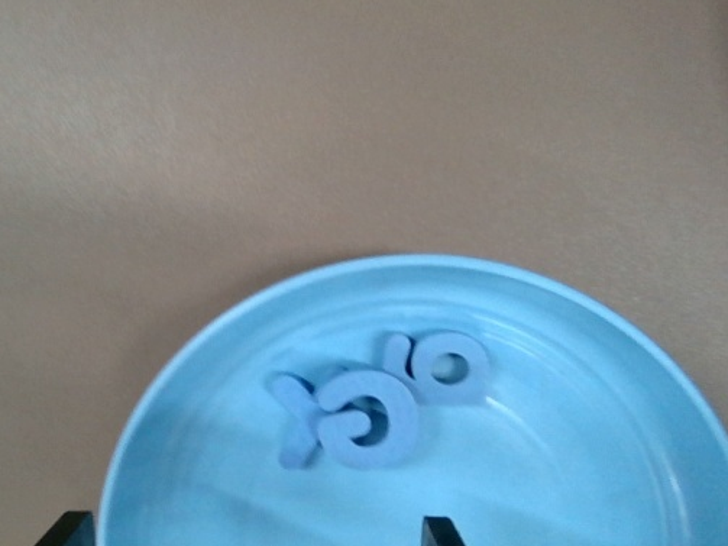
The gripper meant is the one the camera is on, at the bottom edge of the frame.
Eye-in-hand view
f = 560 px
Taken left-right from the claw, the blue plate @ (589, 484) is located 104 mm to the right.
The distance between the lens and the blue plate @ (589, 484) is 176 mm.
